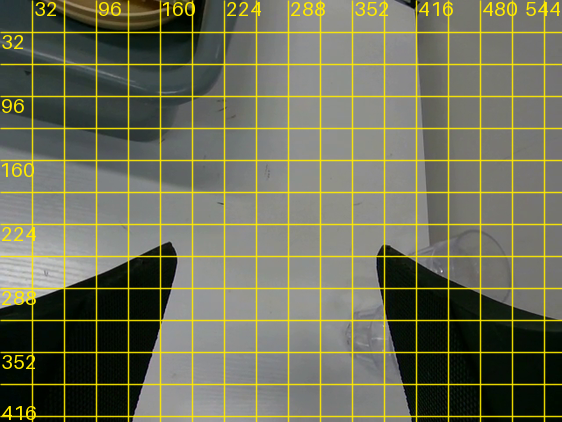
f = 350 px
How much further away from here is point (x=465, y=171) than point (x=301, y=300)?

86 millimeters.

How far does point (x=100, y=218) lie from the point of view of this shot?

316 millimeters.

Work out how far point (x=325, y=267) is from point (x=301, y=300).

46 millimeters.

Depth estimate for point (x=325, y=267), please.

388 millimeters.

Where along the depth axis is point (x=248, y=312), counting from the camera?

342 millimeters.

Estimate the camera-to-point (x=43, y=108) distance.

292 millimeters.

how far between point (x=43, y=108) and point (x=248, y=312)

259 millimeters.

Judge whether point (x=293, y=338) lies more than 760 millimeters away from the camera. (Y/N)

N.

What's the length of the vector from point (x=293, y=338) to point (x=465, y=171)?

309 millimeters.

